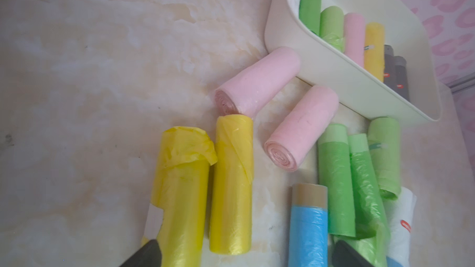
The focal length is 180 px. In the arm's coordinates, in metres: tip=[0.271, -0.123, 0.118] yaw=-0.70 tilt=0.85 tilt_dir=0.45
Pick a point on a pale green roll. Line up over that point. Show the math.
Pale green roll: pixel (383, 134)
Spot straight below the gripper: (210, 231)
Gap right in the picture: about 0.294 m
Gap up in the picture: about 0.131 m
Picture right, in the arm's axes = (cos(yaw), sin(yaw)) = (cos(-0.70), sin(-0.70)) = (0.765, -0.644)
Picture up, in the arm's axes = (-sin(yaw), cos(yaw)) = (0.644, 0.765)
Move = gap right * picture right + gap up * picture up = 0.294 * (0.765, -0.644) + 0.131 * (0.644, 0.765) = (0.309, -0.089) m
Goal = tip + move = (0.271, -0.123) + (0.309, -0.089) = (0.580, -0.212) m
Distance to move = sqrt(0.309^2 + (-0.089)^2) = 0.322 m
Already lined up (within 0.02 m)? 0.322 >= 0.02, so no
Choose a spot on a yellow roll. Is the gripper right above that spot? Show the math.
Yellow roll: pixel (233, 177)
Spot straight below the gripper: (210, 231)
Gap right in the picture: about 0.017 m
Gap up in the picture: about 0.045 m
Picture right, in the arm's axes = (cos(yaw), sin(yaw)) = (cos(-0.70), sin(-0.70)) = (0.765, -0.644)
Picture up, in the arm's axes = (-sin(yaw), cos(yaw)) = (0.644, 0.765)
Move = gap right * picture right + gap up * picture up = 0.017 * (0.765, -0.644) + 0.045 * (0.644, 0.765) = (0.042, 0.023) m
Goal = tip + move = (0.271, -0.123) + (0.042, 0.023) = (0.313, -0.100) m
Distance to move = sqrt(0.042^2 + 0.023^2) = 0.048 m
Lined up (within 0.02 m)? 0.048 >= 0.02, so no
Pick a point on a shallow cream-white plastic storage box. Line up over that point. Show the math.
Shallow cream-white plastic storage box: pixel (327, 68)
Spot straight below the gripper: (210, 231)
Gap right in the picture: about 0.159 m
Gap up in the picture: about 0.203 m
Picture right, in the arm's axes = (cos(yaw), sin(yaw)) = (cos(-0.70), sin(-0.70)) = (0.765, -0.644)
Picture up, in the arm's axes = (-sin(yaw), cos(yaw)) = (0.644, 0.765)
Move = gap right * picture right + gap up * picture up = 0.159 * (0.765, -0.644) + 0.203 * (0.644, 0.765) = (0.252, 0.053) m
Goal = tip + move = (0.271, -0.123) + (0.252, 0.053) = (0.523, -0.070) m
Distance to move = sqrt(0.252^2 + 0.053^2) = 0.258 m
Already lined up (within 0.02 m)? 0.258 >= 0.02, so no
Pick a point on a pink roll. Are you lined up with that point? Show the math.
Pink roll: pixel (292, 139)
Spot straight below the gripper: (210, 231)
Gap right in the picture: about 0.090 m
Gap up in the picture: about 0.092 m
Picture right, in the arm's axes = (cos(yaw), sin(yaw)) = (cos(-0.70), sin(-0.70)) = (0.765, -0.644)
Picture up, in the arm's axes = (-sin(yaw), cos(yaw)) = (0.644, 0.765)
Move = gap right * picture right + gap up * picture up = 0.090 * (0.765, -0.644) + 0.092 * (0.644, 0.765) = (0.128, 0.012) m
Goal = tip + move = (0.271, -0.123) + (0.128, 0.012) = (0.399, -0.111) m
Distance to move = sqrt(0.128^2 + 0.012^2) = 0.129 m
Lined up (within 0.02 m)? 0.129 >= 0.02, so no
